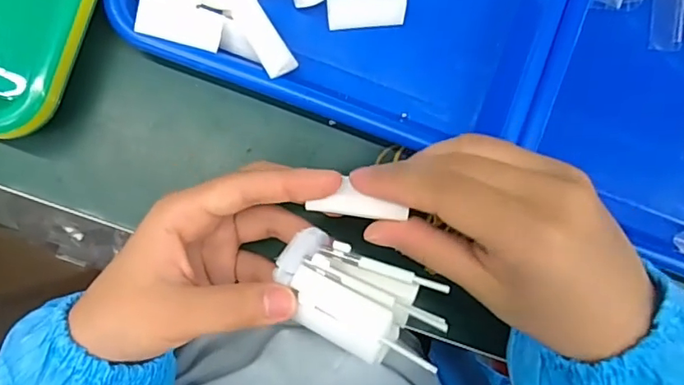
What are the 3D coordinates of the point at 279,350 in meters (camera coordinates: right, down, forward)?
(-0.048, 0.114, 0.385)

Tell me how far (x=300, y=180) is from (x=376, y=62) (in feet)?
0.440

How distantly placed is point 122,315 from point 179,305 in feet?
0.101

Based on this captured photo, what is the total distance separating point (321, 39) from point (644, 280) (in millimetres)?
209

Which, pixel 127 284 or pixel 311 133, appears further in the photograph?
pixel 311 133

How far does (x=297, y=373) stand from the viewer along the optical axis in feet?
1.241

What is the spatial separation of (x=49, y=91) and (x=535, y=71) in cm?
27.2

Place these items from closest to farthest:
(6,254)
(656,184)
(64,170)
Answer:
1. (64,170)
2. (656,184)
3. (6,254)

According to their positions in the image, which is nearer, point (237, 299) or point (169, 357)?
point (237, 299)

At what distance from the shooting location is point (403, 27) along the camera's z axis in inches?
13.33

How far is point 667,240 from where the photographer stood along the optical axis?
361mm

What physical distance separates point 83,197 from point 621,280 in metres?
0.281

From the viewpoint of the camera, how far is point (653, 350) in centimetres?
23.3

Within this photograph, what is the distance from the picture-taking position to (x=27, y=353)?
0.800 feet

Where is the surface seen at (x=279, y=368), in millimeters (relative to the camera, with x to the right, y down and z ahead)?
(-48, 126, 381)

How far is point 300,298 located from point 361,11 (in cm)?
18.2

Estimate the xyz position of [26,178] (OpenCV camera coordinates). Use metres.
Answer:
(-0.190, -0.008, 0.303)

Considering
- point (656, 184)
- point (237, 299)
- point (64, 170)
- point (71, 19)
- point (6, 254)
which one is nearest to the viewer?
point (237, 299)

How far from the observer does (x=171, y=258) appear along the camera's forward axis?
0.236m

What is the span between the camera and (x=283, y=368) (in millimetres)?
381

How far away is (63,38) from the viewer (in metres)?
0.263

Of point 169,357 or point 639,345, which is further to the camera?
point 169,357

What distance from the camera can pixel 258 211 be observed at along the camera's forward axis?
0.272 metres
